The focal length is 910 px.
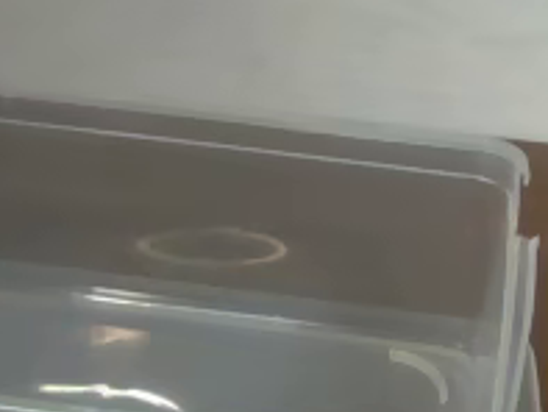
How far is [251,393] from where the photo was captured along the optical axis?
0.378 meters

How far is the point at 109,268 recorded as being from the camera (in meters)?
0.439

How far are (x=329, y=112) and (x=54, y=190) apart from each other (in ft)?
0.869

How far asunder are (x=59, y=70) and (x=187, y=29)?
10.1 cm

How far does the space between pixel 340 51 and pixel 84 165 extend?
26.0cm

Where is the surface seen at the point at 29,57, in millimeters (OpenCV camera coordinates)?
(-163, -101, 683)

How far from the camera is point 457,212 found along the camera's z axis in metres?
0.366

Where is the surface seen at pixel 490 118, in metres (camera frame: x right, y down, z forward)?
(0.150, -0.061, 0.613)

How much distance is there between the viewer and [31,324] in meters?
0.425

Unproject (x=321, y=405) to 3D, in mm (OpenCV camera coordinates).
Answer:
(20, 82, 369)

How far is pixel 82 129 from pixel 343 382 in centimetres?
15.0

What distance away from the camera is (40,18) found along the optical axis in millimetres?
667

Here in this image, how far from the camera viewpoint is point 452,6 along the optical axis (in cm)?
58.8

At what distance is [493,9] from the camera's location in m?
0.580

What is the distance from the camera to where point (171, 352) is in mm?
403

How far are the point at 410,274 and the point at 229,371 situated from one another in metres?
0.088

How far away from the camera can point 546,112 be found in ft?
1.970
